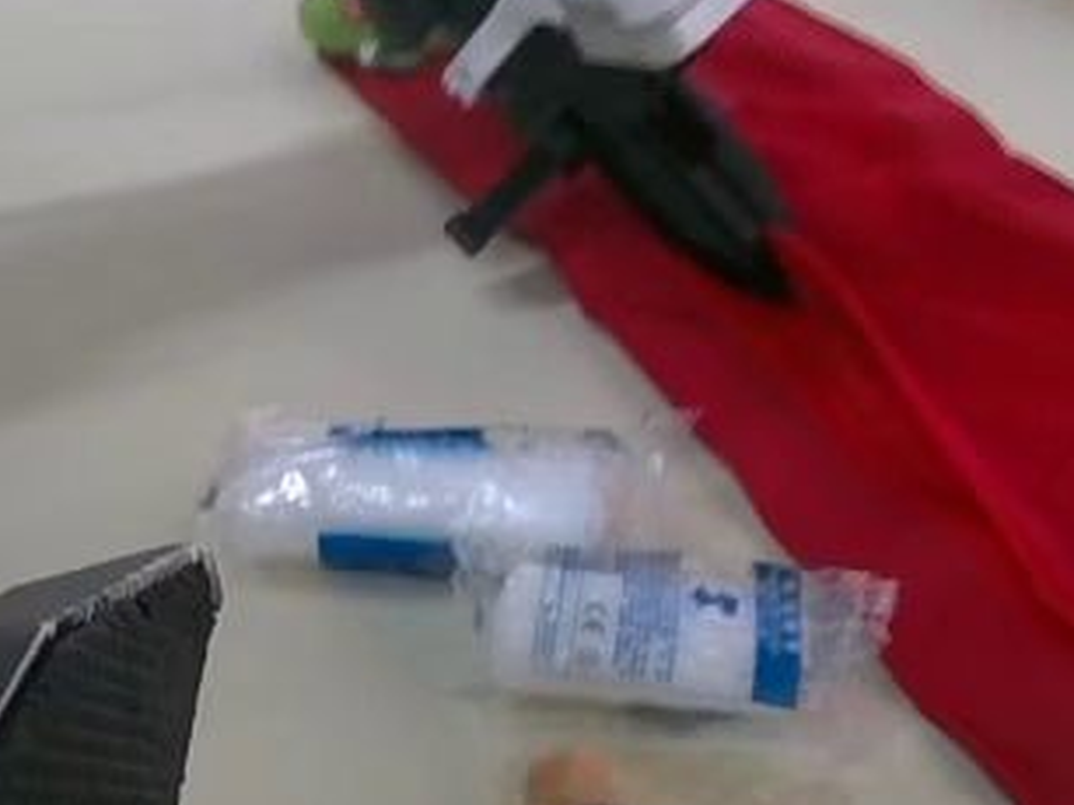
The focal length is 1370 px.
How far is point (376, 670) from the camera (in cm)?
30.4
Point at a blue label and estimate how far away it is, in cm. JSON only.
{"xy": [774, 582], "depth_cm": 30.2}
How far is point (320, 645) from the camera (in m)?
0.309
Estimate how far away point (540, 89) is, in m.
0.377
